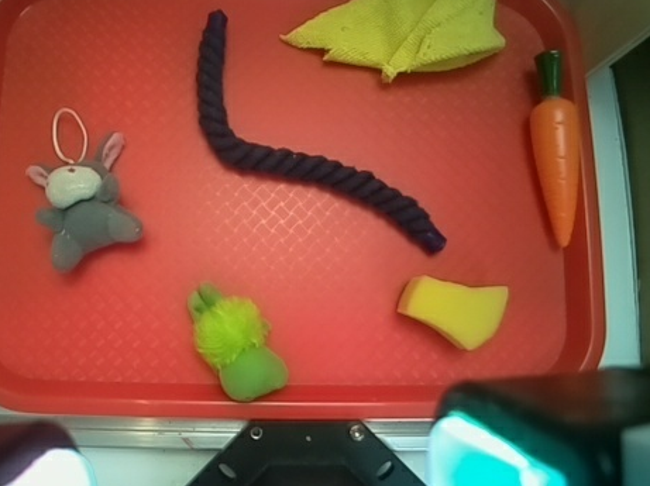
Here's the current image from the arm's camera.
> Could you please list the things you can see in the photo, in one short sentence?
A red tray holds a gray plush animal, a dark twisted rope, a yellow cloth, a toy carrot, a yellow wedge-like block and a fuzzy green toy.
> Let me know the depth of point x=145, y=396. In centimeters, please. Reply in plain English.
I'd estimate 26.0 cm.
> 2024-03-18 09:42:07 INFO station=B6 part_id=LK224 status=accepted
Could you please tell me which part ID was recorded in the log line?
LK224
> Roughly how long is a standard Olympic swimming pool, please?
About 50 metres
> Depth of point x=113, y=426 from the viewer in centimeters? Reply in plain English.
26.0 cm from the camera.
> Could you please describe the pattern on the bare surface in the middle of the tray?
A raised crosshatch, woven-like pattern
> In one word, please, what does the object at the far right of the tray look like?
Carrot
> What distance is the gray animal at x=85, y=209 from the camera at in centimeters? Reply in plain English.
Depth: 24.8 cm.
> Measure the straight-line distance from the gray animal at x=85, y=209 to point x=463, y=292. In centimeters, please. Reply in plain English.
~22.8 cm
